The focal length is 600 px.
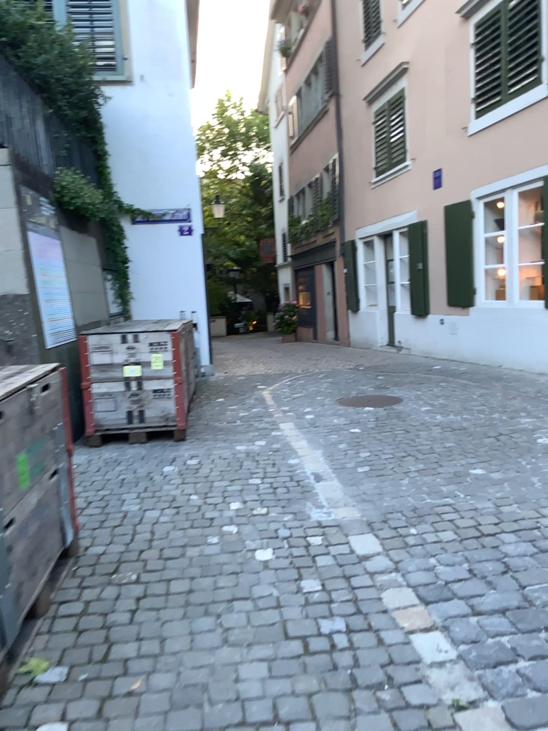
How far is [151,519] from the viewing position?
3.38m

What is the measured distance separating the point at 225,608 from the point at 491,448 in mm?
2575

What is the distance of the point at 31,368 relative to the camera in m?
2.59

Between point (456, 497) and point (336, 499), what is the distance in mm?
686

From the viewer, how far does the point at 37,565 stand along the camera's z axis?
2453 millimetres

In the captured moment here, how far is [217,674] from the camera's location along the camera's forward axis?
6.67 ft

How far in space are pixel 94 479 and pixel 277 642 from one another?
7.55 ft

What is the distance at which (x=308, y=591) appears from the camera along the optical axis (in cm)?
253

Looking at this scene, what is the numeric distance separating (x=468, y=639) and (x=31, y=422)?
183 cm

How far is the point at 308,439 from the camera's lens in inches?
196

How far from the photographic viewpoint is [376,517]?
3291mm

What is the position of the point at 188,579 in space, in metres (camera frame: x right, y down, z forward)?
(-0.37, 0.99, 2.68)

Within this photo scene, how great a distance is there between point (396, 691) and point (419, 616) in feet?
1.41

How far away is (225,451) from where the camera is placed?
4.71 metres

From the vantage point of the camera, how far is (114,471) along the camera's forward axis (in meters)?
4.32

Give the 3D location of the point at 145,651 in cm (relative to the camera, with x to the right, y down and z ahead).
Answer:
(-46, 106, 218)

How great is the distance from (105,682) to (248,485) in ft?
6.32

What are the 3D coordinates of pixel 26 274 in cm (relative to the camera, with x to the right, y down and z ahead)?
(-189, -64, 462)
